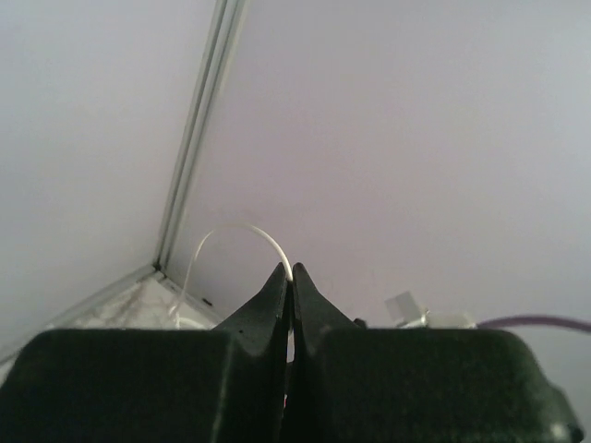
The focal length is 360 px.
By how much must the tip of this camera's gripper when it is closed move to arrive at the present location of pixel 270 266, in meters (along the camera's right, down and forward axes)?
(-0.049, 0.077, 0.643)

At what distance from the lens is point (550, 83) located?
49.0 cm

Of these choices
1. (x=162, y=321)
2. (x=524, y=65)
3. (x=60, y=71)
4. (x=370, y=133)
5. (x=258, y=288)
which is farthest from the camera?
(x=258, y=288)

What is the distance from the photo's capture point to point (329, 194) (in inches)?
26.68

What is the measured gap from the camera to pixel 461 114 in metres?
0.545

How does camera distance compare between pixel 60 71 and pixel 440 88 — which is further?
pixel 440 88

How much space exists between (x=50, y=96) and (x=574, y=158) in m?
0.711

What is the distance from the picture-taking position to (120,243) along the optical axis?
29.54 inches

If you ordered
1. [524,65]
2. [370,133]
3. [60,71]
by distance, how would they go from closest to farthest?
[60,71] → [524,65] → [370,133]

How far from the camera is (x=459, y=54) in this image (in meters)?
0.520

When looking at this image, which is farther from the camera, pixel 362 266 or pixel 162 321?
pixel 162 321

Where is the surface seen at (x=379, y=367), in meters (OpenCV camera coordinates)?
(0.007, 0.013, 0.032)

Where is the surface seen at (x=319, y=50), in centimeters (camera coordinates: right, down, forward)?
(4.1, -28.5, 59.5)

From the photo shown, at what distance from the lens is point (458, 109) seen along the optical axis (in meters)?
0.543

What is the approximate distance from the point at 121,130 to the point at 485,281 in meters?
0.661

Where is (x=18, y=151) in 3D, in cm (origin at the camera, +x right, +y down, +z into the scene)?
(-35.3, -9.1, 45.7)

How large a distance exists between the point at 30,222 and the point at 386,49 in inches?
23.52

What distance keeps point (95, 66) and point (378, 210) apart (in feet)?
1.603

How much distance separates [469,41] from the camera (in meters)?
0.510

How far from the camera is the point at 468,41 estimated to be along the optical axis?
511mm

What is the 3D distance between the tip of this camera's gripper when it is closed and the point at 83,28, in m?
0.468

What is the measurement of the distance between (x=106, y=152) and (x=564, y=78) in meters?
0.684

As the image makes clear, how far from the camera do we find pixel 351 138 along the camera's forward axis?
2.049ft

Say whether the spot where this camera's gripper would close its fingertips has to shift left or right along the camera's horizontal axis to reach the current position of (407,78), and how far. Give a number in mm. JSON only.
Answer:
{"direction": "right", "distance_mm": 180}

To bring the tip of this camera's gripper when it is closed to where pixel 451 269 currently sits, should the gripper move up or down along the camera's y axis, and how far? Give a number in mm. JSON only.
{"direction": "down", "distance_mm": 63}

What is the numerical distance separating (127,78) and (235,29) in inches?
8.58

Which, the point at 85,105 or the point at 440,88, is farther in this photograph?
the point at 440,88
